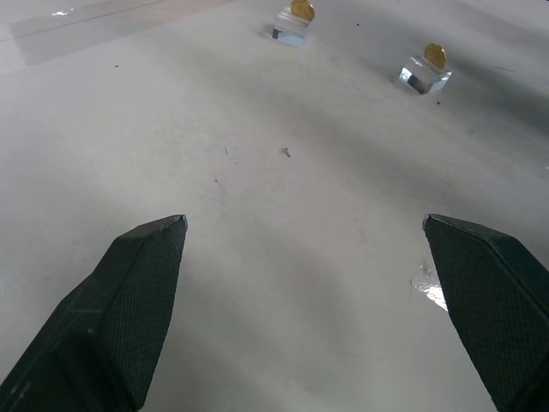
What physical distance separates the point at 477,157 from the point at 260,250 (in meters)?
0.17

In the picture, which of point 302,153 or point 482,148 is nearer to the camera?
point 302,153

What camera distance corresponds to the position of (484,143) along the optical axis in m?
0.24

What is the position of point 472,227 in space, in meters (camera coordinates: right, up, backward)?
(0.048, -0.005, -0.081)

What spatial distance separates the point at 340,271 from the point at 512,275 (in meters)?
0.09

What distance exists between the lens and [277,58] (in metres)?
0.26

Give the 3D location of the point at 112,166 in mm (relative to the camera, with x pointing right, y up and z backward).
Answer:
(-82, 20, -170)

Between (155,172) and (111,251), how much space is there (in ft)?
0.35

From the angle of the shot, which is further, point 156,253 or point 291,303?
point 291,303

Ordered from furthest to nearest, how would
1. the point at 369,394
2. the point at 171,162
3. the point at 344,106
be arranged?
the point at 344,106, the point at 171,162, the point at 369,394

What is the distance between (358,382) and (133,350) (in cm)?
9.3

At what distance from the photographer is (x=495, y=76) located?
1.014ft

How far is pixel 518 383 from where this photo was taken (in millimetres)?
62

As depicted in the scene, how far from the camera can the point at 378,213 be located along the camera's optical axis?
18.1 cm

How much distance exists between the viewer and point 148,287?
74 millimetres

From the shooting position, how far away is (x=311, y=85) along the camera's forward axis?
0.25m

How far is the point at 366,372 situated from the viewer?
0.13 m

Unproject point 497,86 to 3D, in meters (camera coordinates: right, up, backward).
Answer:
(0.199, 0.107, -0.298)

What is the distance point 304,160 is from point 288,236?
0.06 meters

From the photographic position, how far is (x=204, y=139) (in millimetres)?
194

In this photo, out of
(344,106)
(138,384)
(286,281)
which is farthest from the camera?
(344,106)

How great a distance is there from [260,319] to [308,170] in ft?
0.30

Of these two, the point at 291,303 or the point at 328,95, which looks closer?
the point at 291,303
